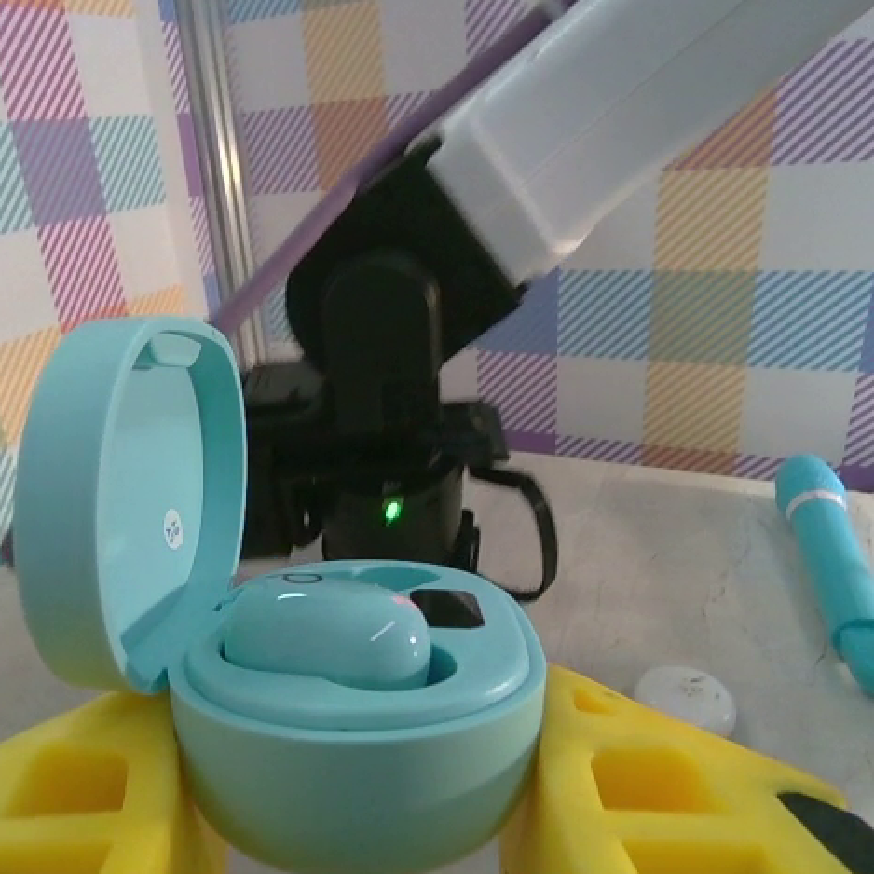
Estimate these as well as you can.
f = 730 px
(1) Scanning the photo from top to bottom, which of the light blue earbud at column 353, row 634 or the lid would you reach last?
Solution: the light blue earbud
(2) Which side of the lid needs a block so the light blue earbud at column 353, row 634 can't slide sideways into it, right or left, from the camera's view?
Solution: right
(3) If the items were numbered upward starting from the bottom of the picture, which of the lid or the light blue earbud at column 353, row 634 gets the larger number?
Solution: the lid
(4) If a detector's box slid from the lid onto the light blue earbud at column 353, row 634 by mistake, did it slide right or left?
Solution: right
